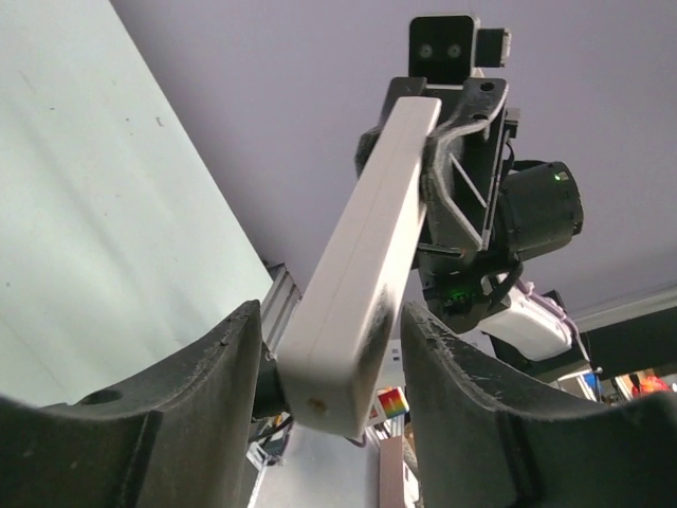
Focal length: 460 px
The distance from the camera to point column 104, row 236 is 48.3 cm.
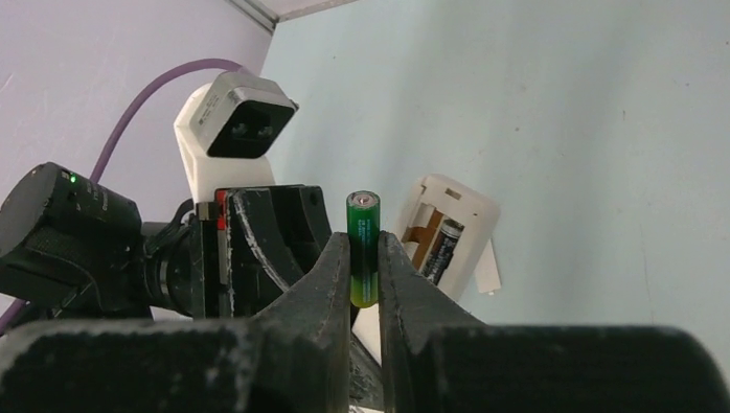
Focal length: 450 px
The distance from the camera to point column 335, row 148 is 66.1 cm.
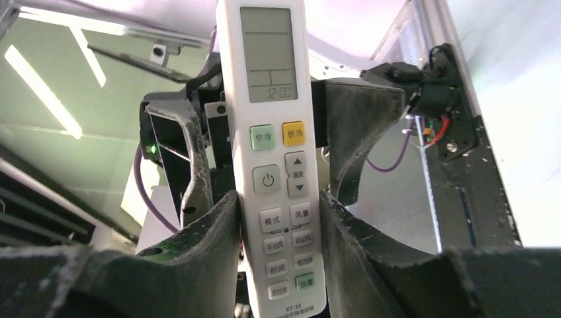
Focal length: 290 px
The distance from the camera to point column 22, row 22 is 79.9 cm.
